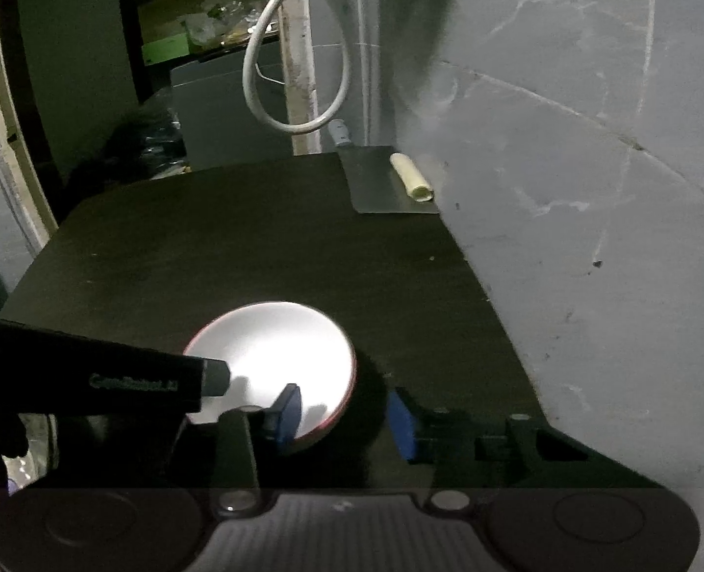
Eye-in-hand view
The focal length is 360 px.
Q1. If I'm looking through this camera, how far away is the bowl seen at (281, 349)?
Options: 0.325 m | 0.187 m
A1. 0.187 m

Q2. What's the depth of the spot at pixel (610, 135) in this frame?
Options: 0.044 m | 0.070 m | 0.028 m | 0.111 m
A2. 0.111 m

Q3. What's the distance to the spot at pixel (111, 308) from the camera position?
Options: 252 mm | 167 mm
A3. 252 mm

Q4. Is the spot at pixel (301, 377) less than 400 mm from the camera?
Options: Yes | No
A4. Yes

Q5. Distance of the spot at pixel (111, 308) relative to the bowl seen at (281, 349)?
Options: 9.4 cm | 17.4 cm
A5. 17.4 cm

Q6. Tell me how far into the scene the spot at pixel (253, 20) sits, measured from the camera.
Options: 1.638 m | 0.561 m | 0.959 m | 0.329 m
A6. 0.959 m

